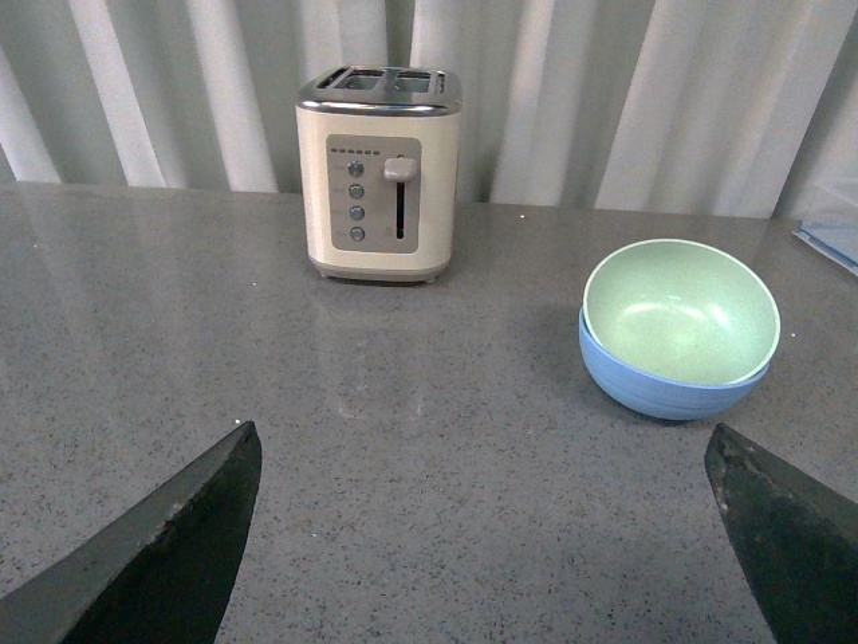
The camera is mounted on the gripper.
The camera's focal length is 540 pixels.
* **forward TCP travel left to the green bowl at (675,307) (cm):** 31.5
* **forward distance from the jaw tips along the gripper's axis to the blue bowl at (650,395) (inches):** 8.2
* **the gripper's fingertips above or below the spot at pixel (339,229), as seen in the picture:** below
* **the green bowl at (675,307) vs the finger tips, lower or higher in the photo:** higher
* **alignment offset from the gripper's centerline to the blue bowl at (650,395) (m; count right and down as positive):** 0.139, 0.145
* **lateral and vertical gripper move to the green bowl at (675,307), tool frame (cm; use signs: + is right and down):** 19.6, 13.6
